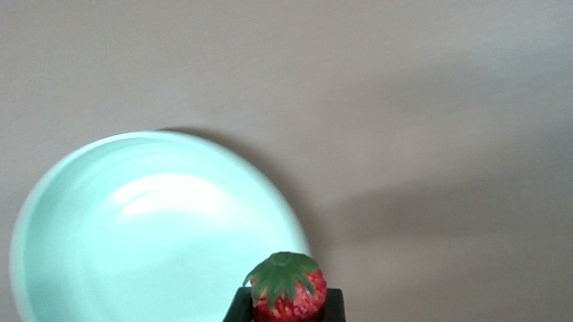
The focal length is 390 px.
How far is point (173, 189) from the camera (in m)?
0.263
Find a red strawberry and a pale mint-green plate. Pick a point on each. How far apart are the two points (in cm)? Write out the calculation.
Red strawberry: at (288, 289), depth ~ 14.0 cm
Pale mint-green plate: at (141, 235), depth ~ 27.0 cm
Gap in the image plane ~ 11.2 cm
Depth gap = 27.0 - 14.0 = 13.0 cm
Total distance = sqrt(gap in the image plane**2 + depth gap**2) = sqrt(11.2**2 + 13.0**2) = 17.2 cm
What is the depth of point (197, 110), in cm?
26.0
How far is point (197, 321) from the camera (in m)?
0.275
